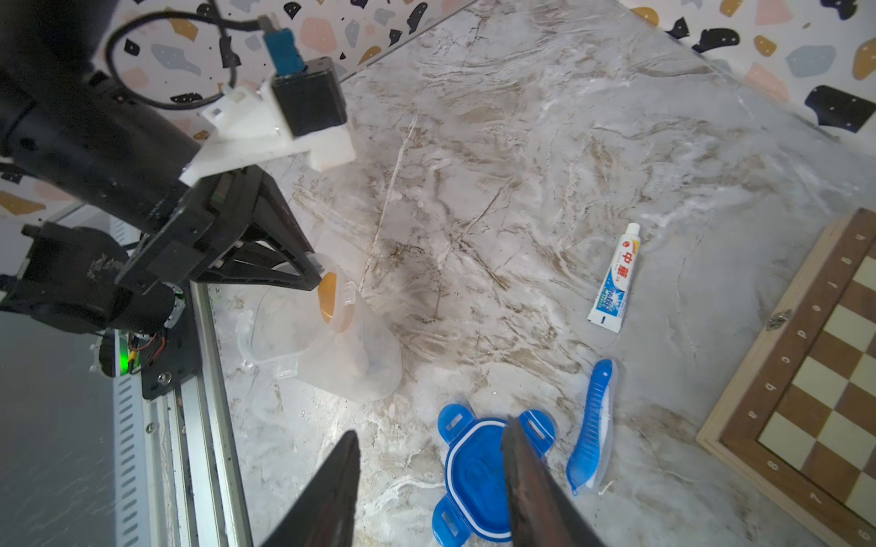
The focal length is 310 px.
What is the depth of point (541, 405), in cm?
28.7
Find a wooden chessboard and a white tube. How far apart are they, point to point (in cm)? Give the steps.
Wooden chessboard: at (789, 428), depth ≈ 22.3 cm
White tube: at (609, 306), depth ≈ 30.0 cm
Offset in the image plane ≈ 11.4 cm
Depth offset = 30.0 - 22.3 = 7.7 cm
Total distance = √(offset in the image plane² + depth offset²) = √(11.4² + 7.7²) = 13.8 cm
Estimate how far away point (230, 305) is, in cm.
39.4
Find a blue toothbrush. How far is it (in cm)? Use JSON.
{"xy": [588, 462], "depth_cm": 25.1}
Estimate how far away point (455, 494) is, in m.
0.266
